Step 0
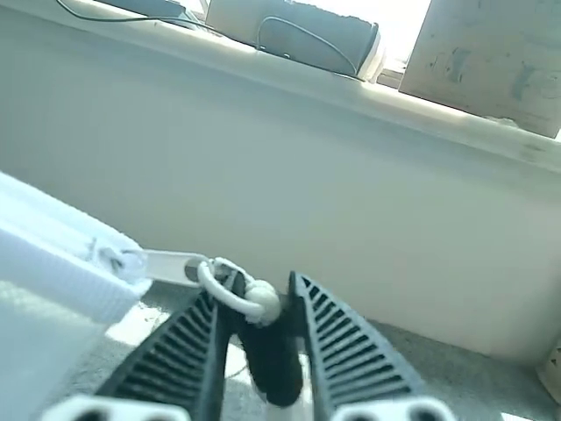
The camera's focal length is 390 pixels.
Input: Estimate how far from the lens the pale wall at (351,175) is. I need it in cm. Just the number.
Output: 48.3
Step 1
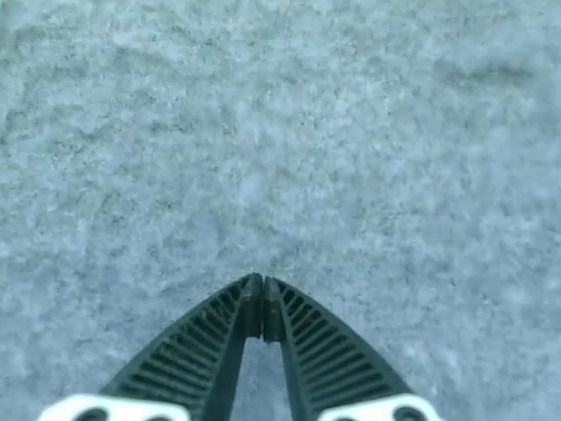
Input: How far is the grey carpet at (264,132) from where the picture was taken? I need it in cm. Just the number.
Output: 14.8
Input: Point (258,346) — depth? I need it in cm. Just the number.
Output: 13.5
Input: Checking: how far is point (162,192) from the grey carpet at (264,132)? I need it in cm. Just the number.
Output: 4.4
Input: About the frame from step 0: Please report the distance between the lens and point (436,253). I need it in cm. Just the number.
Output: 51.3
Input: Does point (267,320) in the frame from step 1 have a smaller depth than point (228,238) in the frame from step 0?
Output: yes
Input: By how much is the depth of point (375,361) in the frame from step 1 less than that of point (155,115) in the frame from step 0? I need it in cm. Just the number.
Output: 37.9
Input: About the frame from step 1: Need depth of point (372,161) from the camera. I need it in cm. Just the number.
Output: 14.2
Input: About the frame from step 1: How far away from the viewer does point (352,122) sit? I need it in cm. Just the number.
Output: 14.5
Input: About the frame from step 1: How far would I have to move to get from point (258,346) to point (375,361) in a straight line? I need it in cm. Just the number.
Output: 5.5
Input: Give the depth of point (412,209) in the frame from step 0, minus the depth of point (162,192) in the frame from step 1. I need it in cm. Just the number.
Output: 34.6
